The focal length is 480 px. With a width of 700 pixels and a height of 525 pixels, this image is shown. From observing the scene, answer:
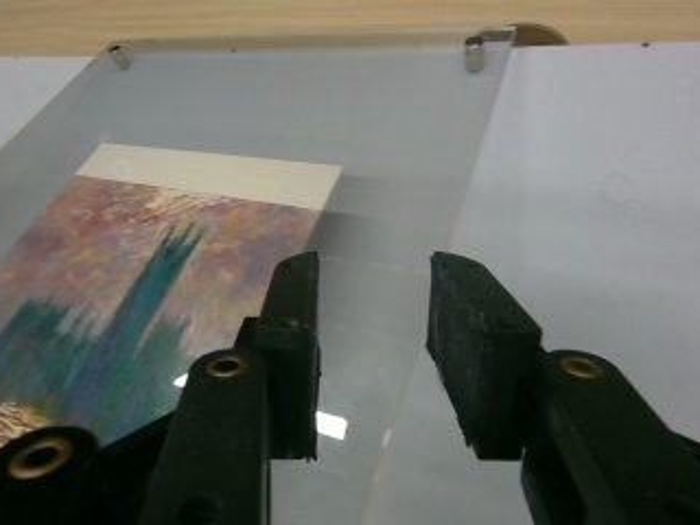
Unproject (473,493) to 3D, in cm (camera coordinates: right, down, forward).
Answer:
(3.7, 6.9, 14.4)

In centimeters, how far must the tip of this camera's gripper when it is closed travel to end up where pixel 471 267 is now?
2.5

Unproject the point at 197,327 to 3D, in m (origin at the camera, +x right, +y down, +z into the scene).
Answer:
(-0.048, 0.020, 0.150)

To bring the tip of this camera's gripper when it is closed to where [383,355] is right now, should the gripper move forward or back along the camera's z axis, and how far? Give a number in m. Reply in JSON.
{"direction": "forward", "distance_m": 0.057}

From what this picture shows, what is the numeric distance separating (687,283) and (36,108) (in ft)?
1.211

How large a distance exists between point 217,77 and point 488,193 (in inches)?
6.71

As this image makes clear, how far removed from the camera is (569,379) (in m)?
0.069

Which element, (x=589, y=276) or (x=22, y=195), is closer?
(x=589, y=276)

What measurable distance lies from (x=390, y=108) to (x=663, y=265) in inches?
4.89

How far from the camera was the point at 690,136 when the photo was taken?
171 mm

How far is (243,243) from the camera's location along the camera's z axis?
0.166 meters

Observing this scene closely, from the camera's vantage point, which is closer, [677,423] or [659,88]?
[677,423]

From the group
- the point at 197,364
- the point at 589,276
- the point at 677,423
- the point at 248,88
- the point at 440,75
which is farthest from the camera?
the point at 248,88

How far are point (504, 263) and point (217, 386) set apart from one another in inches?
5.06

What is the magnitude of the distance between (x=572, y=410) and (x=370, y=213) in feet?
0.459

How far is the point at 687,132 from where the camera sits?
171 millimetres

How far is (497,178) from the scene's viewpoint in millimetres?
184

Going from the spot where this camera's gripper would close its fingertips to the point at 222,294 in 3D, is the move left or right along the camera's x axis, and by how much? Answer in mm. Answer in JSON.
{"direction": "left", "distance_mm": 47}

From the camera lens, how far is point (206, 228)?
17.5 centimetres

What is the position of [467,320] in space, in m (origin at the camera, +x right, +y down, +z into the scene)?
(0.020, 0.010, 0.083)

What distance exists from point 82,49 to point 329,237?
29.4 centimetres

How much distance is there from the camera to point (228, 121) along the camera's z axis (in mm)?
245

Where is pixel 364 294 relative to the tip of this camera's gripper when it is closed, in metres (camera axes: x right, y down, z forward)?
(0.000, 0.006, 0.069)

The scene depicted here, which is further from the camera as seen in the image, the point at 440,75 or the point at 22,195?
the point at 22,195

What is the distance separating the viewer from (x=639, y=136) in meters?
0.175

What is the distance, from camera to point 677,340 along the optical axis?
14.5 cm

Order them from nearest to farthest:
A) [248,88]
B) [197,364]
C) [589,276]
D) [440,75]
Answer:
[197,364]
[589,276]
[440,75]
[248,88]
